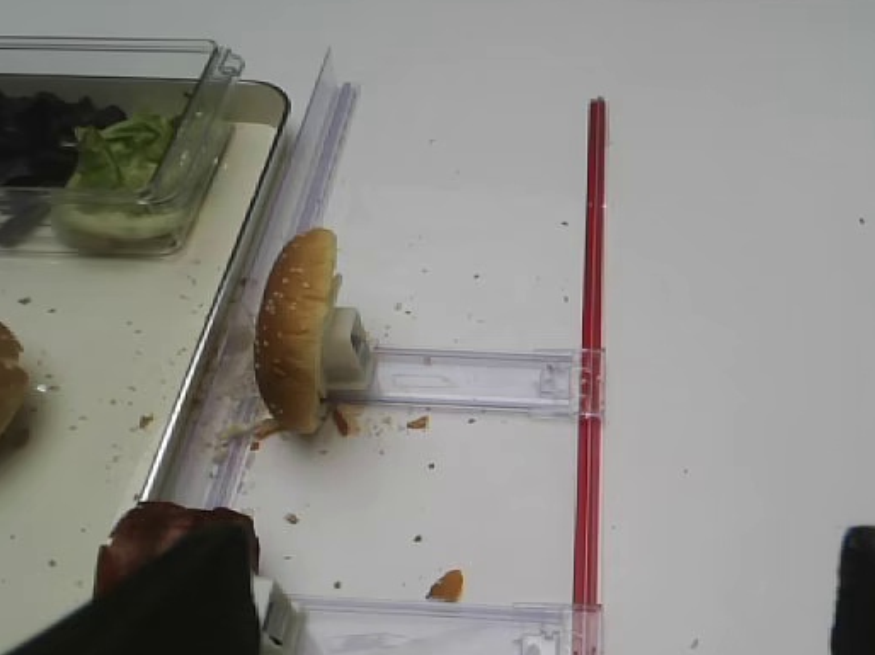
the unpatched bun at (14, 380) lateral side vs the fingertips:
left
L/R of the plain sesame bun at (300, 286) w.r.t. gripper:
left
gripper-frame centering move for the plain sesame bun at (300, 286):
left 3.9 in and down 1.0 in
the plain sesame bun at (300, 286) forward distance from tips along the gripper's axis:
9.1 in
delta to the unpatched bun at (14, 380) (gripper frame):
left 9.1 in, down 2.7 in and forward 9.5 in
